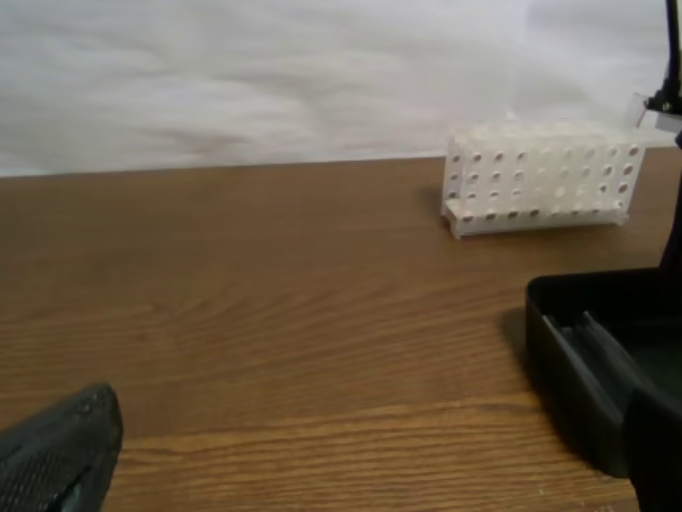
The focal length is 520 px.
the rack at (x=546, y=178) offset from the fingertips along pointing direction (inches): 15.0
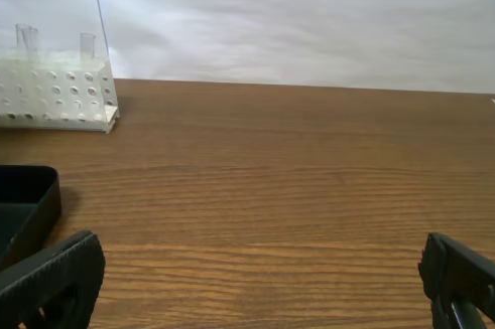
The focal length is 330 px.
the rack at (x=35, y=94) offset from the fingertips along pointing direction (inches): 11.7
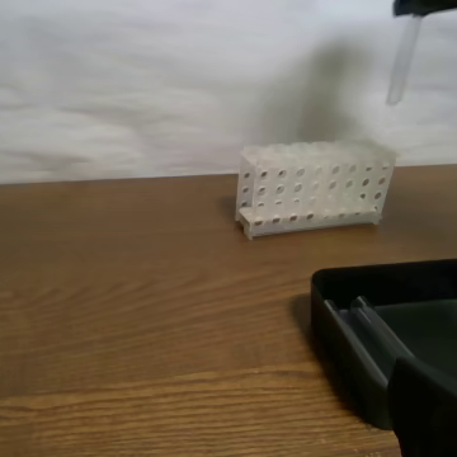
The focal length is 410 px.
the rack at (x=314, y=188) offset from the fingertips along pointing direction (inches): 14.9
